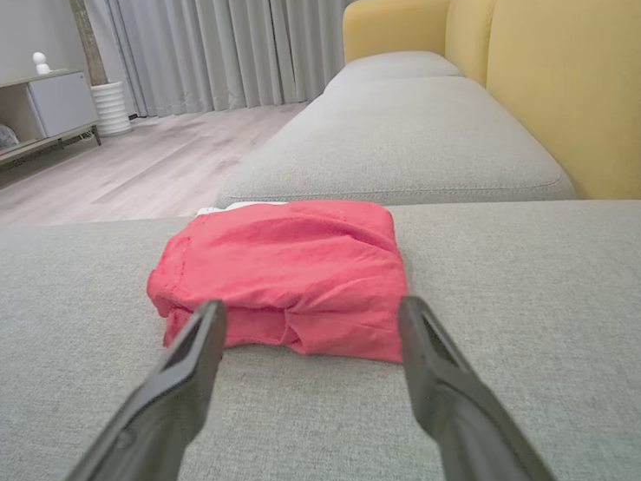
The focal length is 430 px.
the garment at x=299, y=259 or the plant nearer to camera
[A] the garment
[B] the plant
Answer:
A
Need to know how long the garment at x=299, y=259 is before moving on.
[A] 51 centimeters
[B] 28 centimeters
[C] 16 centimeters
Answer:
C
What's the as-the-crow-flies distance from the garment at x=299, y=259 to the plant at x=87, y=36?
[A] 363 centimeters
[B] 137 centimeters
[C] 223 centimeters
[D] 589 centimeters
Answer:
A
